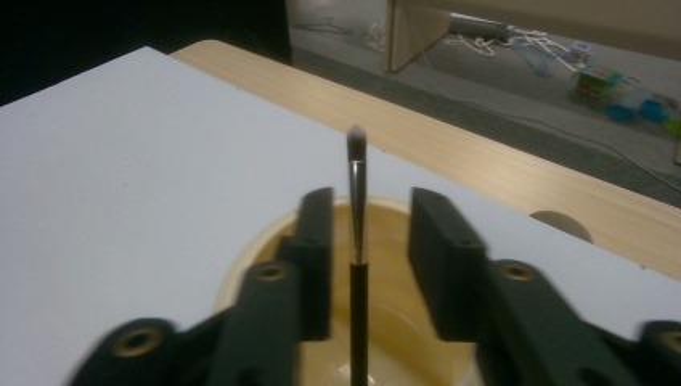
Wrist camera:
the brush located at (357, 234) z distance from camera ... 5 inches.
the holder located at (389, 303) range from camera ... 7 inches.
the spot at pixel (484, 118) camera distance ... 59 inches.
the spot at pixel (42, 32) z distance from camera ... 27 inches.
